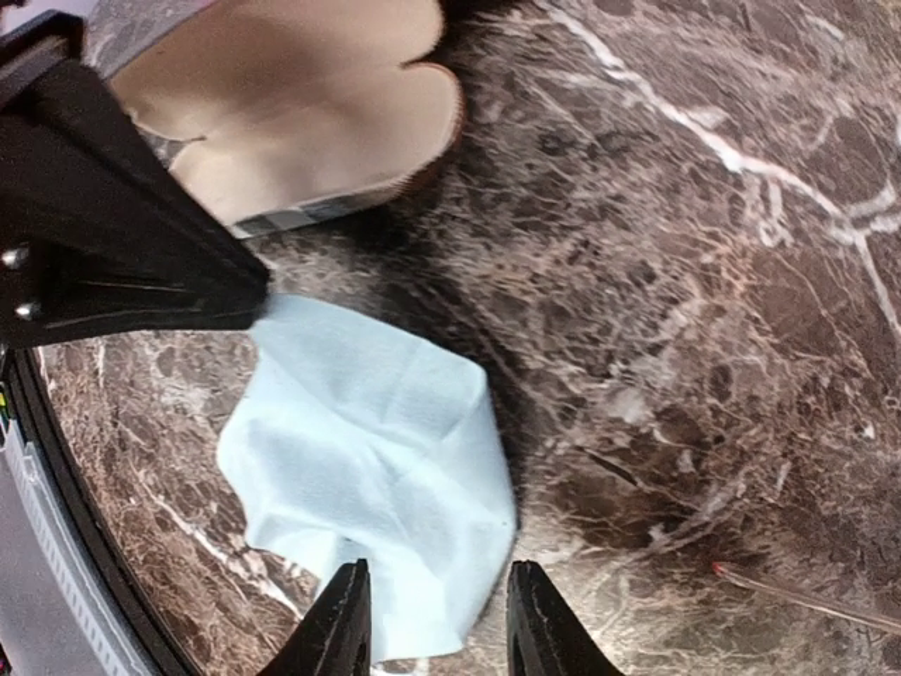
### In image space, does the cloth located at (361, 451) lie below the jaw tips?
no

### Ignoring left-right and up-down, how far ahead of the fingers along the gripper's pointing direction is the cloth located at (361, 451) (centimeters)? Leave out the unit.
6.5

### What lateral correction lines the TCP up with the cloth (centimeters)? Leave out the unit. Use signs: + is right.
-2.6

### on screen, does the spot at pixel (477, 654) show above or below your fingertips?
below

